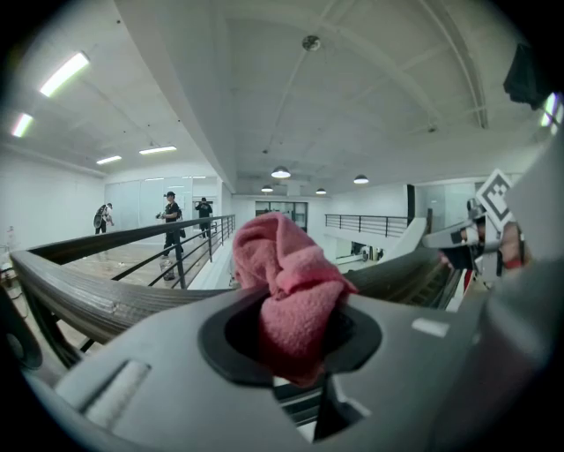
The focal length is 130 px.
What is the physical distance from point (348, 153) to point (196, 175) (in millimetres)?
5949

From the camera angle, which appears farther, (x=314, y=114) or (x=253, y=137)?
(x=253, y=137)

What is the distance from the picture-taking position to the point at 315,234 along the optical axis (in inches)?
342.21

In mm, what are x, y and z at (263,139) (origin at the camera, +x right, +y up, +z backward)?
(-655, 2665, -4005)

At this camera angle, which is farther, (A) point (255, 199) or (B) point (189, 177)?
(A) point (255, 199)

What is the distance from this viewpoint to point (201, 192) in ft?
19.108

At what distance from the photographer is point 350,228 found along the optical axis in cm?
649.8

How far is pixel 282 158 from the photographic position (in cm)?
537.8

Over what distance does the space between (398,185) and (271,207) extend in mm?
6541

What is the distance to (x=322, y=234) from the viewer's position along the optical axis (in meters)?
8.787

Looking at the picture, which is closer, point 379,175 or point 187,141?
point 187,141

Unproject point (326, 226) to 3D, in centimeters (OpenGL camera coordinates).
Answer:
(294.1, -45.3, -860.0)

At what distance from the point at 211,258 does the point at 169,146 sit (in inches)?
122.69

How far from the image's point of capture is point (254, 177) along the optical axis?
7.219 m

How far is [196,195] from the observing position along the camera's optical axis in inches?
225.98

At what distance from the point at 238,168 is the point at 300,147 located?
326.5cm

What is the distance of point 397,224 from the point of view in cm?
406.1
